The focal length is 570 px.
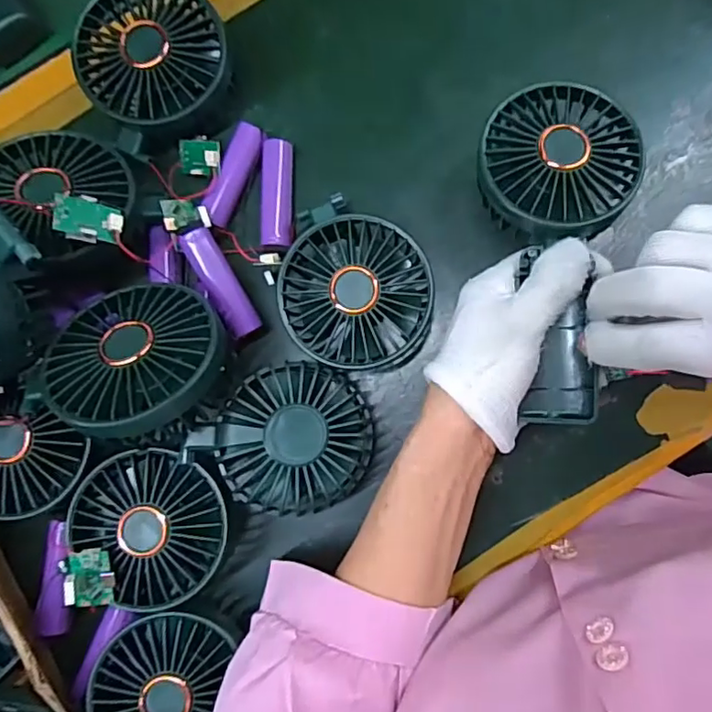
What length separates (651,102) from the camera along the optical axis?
1.138 feet

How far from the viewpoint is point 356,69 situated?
14.90 inches

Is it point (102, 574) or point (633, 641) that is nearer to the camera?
point (633, 641)

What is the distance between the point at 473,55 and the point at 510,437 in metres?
0.251

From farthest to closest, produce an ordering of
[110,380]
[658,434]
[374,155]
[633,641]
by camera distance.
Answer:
[374,155] → [658,434] → [110,380] → [633,641]

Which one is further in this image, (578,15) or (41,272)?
(578,15)

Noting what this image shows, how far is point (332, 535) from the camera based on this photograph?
0.368m

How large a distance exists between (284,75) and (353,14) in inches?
2.43

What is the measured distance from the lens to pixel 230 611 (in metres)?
0.369

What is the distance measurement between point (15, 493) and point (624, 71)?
0.444 m

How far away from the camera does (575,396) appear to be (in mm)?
297

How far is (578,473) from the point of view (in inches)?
13.49

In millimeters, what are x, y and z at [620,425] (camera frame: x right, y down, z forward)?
(168, 44, 342)

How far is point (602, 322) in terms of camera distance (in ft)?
0.862

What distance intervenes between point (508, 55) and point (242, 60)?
0.563 feet

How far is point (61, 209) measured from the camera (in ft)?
1.017

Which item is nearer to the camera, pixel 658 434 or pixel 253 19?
pixel 658 434

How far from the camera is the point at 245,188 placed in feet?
1.208

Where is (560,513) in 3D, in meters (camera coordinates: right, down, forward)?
(0.127, 0.097, 0.339)

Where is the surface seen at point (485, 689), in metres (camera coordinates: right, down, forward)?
(0.059, 0.147, 0.250)

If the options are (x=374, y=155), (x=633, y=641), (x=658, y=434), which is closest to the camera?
(x=633, y=641)

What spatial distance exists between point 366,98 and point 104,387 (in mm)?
239

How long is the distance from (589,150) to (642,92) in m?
0.109
